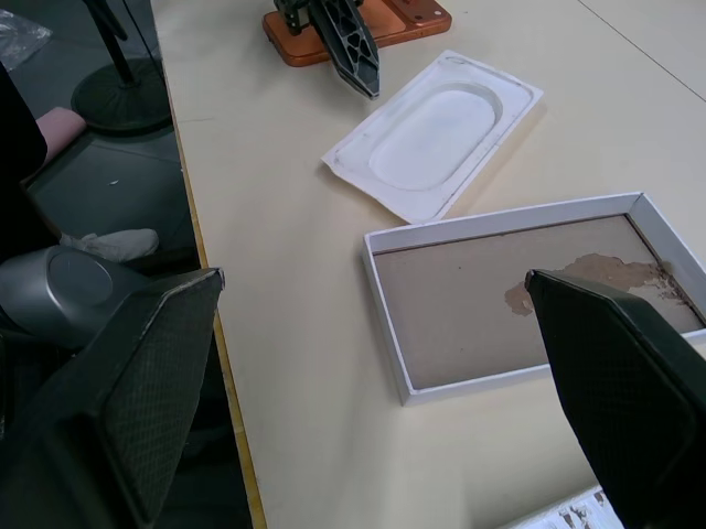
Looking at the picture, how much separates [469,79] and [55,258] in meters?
0.37

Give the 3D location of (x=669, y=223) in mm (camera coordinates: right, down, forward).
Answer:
(209, -26, 279)

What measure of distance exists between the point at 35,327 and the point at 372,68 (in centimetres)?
32.8

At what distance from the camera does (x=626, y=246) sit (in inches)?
10.48

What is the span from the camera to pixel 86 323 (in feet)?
1.14

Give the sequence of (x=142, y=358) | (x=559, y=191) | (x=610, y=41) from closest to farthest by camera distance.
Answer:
(x=142, y=358), (x=559, y=191), (x=610, y=41)

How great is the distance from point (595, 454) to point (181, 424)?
72mm

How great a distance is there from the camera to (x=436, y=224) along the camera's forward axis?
25.5 centimetres

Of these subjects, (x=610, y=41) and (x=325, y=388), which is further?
(x=610, y=41)

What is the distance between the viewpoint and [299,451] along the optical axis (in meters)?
0.20

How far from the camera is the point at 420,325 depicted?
234 mm

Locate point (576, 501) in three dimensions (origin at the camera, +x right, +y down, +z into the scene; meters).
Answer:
(0.090, 0.094, 0.169)

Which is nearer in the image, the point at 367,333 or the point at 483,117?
the point at 367,333

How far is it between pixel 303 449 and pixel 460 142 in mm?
235

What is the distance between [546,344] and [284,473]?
0.489 ft

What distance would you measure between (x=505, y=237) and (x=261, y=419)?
0.18 metres

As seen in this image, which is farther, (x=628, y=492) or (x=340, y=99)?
(x=340, y=99)

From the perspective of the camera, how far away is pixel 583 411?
0.08 m

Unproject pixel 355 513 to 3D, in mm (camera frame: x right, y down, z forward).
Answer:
(3, 110, 189)

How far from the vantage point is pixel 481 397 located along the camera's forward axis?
0.21 meters

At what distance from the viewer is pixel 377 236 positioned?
0.837ft

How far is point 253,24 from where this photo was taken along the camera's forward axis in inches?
16.36

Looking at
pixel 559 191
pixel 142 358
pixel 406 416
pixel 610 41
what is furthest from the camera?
pixel 610 41
